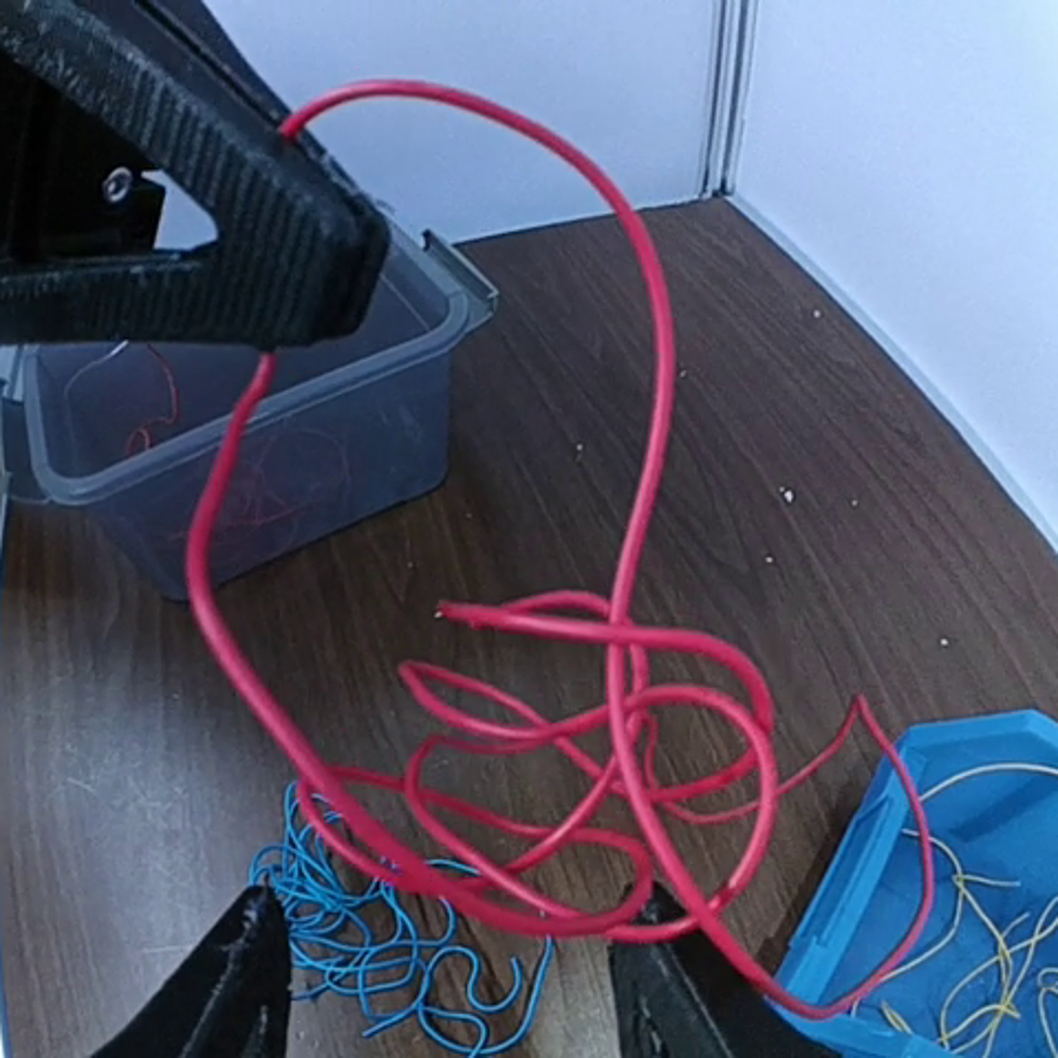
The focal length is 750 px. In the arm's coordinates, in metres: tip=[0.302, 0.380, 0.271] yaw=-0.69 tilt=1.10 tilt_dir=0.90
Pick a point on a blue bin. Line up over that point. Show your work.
Blue bin: at (1015, 827)
Where the gripper would land: (486, 1005)
Error right in the image ≈ 0.258 m
Error up in the image ≈ 0.036 m
Image right, in the arm's axes = (cos(yaw), sin(yaw)) = (cos(-0.69), sin(-0.69)) = (0.771, -0.637)
Image up, in the arm's axes = (-sin(yaw), cos(yaw)) = (0.637, 0.771)
Move = error right × image right + error up × image up = 0.258 × (0.771, -0.637) + 0.036 × (0.637, 0.771) = (0.222, -0.137) m
Goal = tip + move = (0.302, 0.380) + (0.222, -0.137) = (0.524, 0.243) m
Length of the move = √(0.222² + (-0.137)²) = 0.261 m
Lined up to begin with (within 0.02 m)? 0.261 ≥ 0.02, so no
